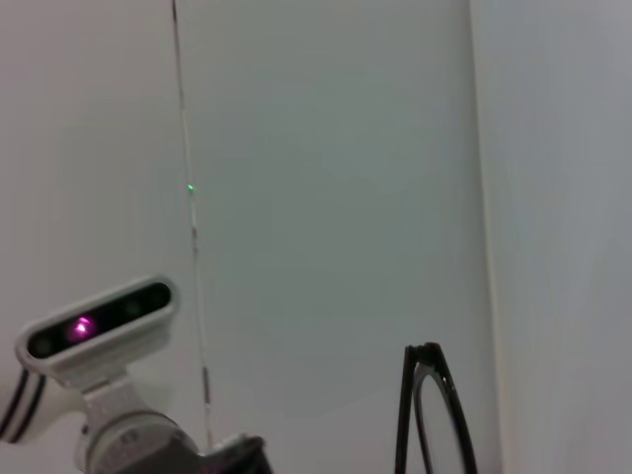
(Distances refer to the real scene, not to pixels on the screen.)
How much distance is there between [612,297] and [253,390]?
43.9 cm

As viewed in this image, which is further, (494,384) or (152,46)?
(494,384)

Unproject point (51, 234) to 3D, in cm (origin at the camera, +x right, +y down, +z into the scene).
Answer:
(-31.6, -0.5, 70.3)

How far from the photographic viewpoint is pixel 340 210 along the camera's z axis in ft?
2.565

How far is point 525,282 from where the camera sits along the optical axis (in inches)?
31.19

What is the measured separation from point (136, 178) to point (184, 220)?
0.244 ft

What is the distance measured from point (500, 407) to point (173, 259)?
501 mm

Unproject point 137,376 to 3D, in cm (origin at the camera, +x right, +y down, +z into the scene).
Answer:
(-22.5, 16.9, 73.4)

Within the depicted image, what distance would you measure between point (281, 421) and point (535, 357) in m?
0.343

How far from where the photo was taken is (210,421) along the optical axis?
0.759m

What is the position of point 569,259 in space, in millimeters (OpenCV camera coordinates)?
(290, 24, 708)

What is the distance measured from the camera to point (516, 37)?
2.427 feet

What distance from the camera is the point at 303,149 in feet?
2.501

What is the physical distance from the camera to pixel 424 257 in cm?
81.7

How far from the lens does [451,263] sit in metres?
0.827

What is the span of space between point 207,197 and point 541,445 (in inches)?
21.38

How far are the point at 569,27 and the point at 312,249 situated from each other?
0.390 metres

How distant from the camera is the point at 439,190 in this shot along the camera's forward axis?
2.671 ft

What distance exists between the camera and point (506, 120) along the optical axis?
0.784m

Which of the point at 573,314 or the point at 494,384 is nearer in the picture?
the point at 573,314
